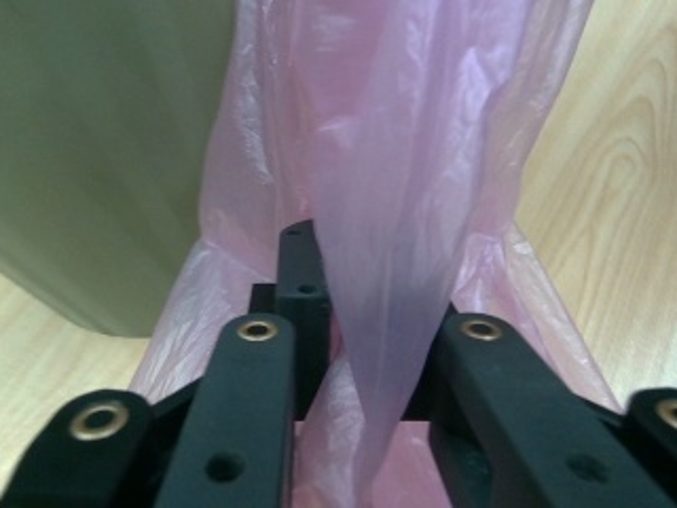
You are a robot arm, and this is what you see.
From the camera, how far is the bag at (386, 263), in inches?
~3.8 in

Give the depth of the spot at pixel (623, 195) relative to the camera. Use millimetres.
~223 mm

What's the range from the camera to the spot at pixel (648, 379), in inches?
~6.7 in

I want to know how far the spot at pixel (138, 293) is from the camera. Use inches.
~6.6 in

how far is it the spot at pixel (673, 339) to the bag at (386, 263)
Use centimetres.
~14.5 cm

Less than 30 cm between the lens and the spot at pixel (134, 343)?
yes

